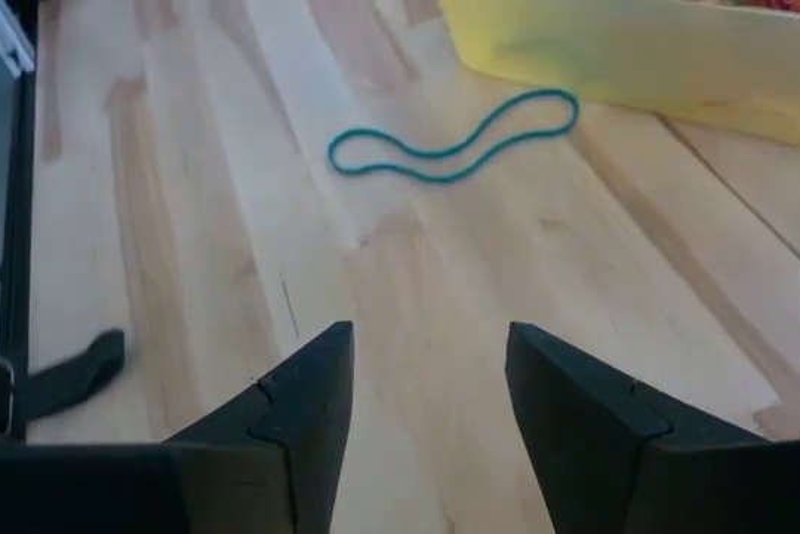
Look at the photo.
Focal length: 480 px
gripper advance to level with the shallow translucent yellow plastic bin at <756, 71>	12.0 cm.
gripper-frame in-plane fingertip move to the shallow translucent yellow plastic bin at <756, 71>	14.1 cm to the right / 6.1 cm up.
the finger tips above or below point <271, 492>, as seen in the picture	Above.
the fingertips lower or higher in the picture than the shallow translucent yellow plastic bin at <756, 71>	Lower.
